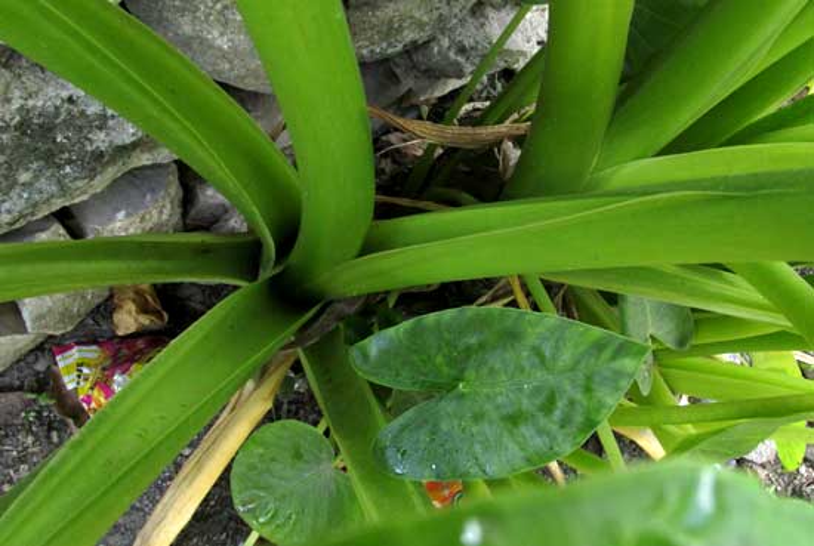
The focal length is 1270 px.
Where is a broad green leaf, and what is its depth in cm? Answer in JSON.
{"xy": [493, 388], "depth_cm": 82.3}
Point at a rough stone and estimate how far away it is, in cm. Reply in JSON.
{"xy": [132, 204], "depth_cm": 111.0}
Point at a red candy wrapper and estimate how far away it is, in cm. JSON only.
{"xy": [104, 366], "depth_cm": 120.1}
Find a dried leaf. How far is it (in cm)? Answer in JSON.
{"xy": [453, 130], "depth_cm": 108.8}
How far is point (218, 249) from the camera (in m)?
0.991
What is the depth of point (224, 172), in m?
0.905
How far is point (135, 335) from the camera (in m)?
1.227
